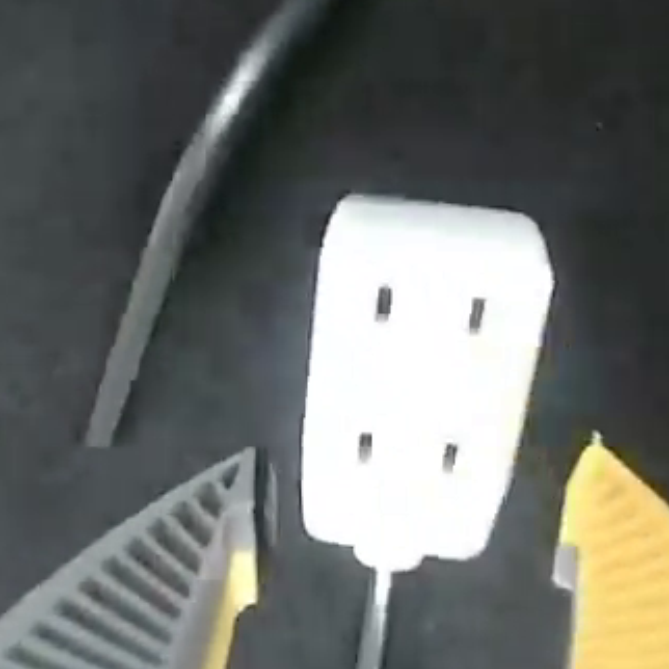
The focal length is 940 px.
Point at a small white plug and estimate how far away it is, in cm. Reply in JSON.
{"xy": [433, 293], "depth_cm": 11.5}
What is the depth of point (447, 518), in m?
0.134
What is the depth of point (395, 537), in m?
0.136
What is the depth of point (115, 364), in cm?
15.9
